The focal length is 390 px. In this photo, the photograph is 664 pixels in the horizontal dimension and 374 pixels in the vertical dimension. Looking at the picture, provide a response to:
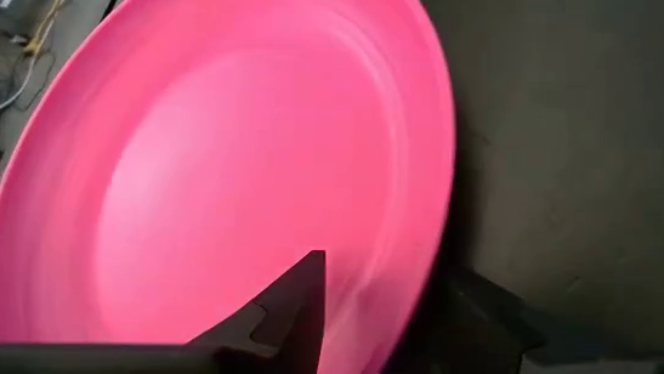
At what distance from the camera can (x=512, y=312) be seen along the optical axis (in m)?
0.068

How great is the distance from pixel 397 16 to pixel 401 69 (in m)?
0.016

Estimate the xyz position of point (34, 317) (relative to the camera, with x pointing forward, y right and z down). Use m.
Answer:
(0.151, -0.115, 0.051)

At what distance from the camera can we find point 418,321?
10.1 centimetres

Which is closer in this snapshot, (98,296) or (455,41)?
(455,41)

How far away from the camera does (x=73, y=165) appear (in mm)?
179

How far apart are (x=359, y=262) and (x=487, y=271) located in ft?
0.111

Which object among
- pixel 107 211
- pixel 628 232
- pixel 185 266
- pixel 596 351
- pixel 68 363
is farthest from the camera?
pixel 107 211

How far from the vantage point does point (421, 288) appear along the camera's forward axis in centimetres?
8.4

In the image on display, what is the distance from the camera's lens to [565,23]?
0.106 m

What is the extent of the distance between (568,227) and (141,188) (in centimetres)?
15.5

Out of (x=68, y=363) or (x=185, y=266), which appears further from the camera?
(x=185, y=266)

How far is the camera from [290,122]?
0.462 ft

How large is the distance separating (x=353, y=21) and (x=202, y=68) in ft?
0.245

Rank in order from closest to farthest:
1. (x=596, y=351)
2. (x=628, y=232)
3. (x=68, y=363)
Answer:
1. (x=68, y=363)
2. (x=596, y=351)
3. (x=628, y=232)

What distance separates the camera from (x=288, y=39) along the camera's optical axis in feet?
0.503

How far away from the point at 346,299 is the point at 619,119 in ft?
0.269

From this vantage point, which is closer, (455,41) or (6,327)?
(455,41)

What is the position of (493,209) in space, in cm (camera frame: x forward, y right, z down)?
(10.0, 4.1, 0.6)

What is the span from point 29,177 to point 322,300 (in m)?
0.158

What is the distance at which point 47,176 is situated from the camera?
17.6cm

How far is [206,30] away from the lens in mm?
172

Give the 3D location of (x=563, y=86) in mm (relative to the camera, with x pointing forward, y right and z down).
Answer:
(101, 60, -26)
